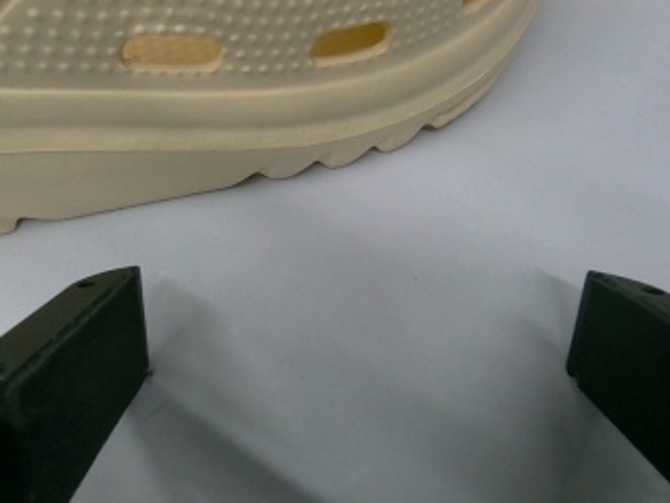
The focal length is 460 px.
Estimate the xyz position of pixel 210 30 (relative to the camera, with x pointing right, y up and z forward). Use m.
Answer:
(-0.028, 0.049, 0.099)

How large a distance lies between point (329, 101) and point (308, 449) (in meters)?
0.089

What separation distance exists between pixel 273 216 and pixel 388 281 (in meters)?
0.039

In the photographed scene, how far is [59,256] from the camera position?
0.128 metres

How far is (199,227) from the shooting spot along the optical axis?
134 millimetres

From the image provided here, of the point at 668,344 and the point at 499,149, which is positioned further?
the point at 499,149

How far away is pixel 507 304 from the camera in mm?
126

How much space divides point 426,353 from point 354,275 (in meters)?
0.028

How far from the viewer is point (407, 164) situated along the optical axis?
0.146 meters

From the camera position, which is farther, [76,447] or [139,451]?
[139,451]

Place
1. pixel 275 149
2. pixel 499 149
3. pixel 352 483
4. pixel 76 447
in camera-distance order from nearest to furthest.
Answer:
1. pixel 76 447
2. pixel 352 483
3. pixel 275 149
4. pixel 499 149

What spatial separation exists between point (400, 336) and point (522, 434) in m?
0.036

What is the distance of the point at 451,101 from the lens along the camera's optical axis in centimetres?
14.2

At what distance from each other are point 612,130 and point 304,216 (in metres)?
0.107

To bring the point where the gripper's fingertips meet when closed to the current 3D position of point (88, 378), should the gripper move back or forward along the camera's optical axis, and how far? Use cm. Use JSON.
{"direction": "back", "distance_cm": 4.3}

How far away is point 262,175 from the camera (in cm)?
14.2

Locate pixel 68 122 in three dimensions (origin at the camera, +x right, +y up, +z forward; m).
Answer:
(-0.063, 0.031, 0.104)

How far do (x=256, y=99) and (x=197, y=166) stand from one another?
26mm

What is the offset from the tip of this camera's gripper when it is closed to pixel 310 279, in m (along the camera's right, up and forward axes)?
(-0.010, -0.001, 0.014)

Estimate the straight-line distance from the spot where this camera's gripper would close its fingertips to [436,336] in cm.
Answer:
3.0

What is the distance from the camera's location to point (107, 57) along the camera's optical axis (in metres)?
0.096

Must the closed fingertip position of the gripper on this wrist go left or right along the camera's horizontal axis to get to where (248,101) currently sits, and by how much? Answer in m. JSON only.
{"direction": "left", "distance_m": 0.025}

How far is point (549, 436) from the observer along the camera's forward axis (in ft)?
0.365

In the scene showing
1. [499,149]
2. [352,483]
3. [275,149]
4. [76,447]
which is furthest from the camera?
[499,149]

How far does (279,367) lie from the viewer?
0.116 m

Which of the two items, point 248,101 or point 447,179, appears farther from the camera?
point 447,179

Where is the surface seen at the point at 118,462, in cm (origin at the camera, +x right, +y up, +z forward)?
(-4.9, -4.7, 9.9)
